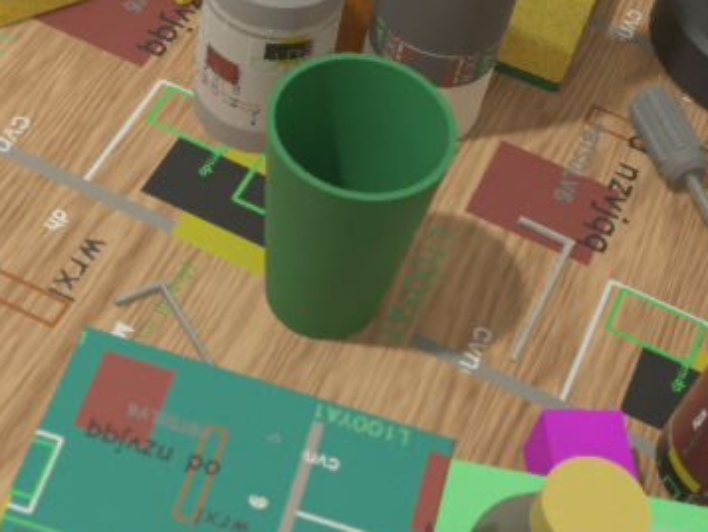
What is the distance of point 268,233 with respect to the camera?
530 mm

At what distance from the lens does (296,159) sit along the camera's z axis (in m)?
0.541

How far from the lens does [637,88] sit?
68.1 centimetres

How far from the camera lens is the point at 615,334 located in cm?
59.1

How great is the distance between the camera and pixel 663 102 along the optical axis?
2.118ft
